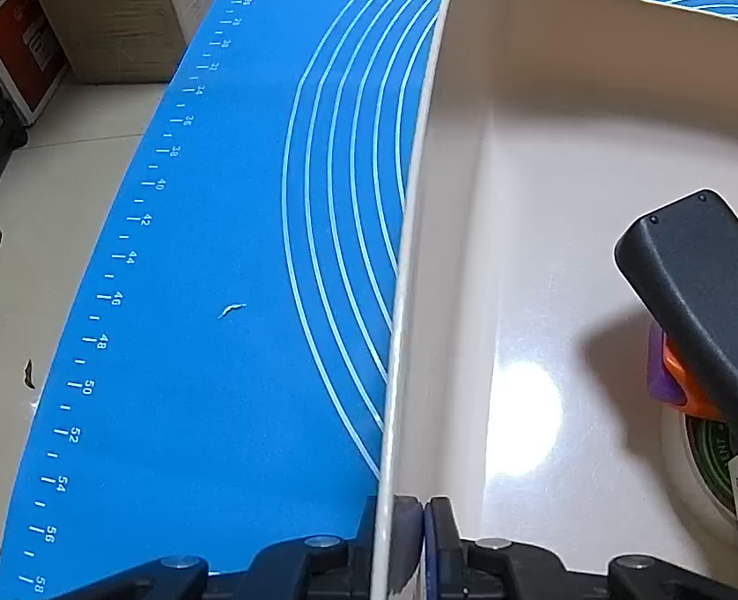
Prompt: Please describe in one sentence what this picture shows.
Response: A robotic gripper is positioned at the wall of a pale bin holding several items, which rests on a blue surface with white markings.

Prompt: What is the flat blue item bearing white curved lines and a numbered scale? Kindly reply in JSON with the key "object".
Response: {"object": "mat"}

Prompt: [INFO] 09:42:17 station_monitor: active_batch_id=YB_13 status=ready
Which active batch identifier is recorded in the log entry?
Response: YB_13

Prompt: Which is closer: the tape roll at pixel [717, 475], the blue mat at pixel [250, 204]?
Response: The tape roll.

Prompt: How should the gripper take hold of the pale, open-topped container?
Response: Grip its upper rim firmly.

